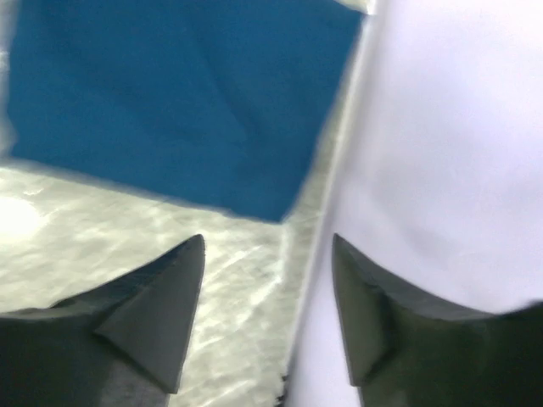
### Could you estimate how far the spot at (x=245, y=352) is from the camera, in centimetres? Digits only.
36.8

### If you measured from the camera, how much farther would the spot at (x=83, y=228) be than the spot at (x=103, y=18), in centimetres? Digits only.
4.0

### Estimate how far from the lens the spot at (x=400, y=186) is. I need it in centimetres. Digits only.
29.9

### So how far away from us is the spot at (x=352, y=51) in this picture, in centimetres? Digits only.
33.1

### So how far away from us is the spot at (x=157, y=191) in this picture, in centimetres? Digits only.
29.9

